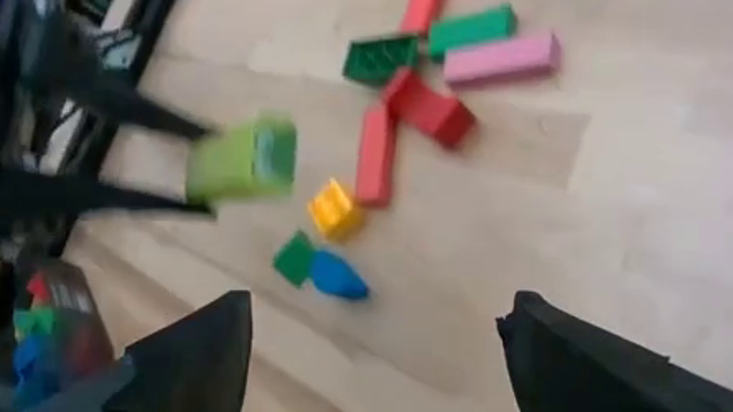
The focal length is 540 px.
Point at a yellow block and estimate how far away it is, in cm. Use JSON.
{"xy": [335, 211], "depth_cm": 40.0}
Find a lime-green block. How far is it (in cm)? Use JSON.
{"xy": [242, 162], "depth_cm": 17.2}
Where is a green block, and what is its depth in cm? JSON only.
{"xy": [488, 25], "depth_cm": 37.3}
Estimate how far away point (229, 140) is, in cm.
18.4
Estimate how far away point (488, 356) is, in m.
0.32
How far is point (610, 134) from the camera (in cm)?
31.4
